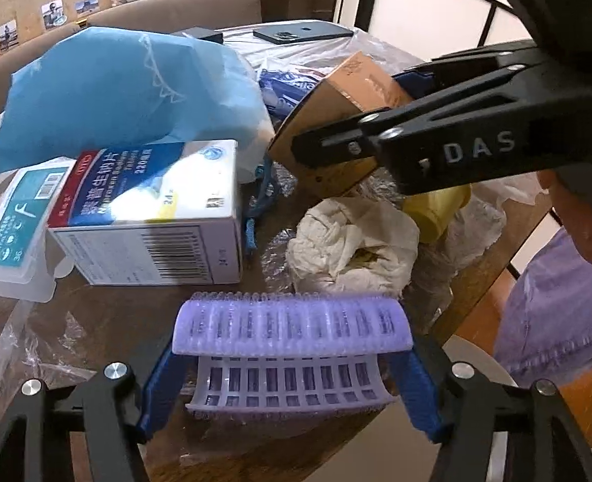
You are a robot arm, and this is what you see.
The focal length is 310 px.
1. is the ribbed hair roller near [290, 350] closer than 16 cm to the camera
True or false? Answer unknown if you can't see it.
True.
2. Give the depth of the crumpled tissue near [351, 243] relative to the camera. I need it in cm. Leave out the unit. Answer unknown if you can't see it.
11.7
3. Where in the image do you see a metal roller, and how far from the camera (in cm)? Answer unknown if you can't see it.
unknown
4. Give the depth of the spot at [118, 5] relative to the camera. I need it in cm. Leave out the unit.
96.1
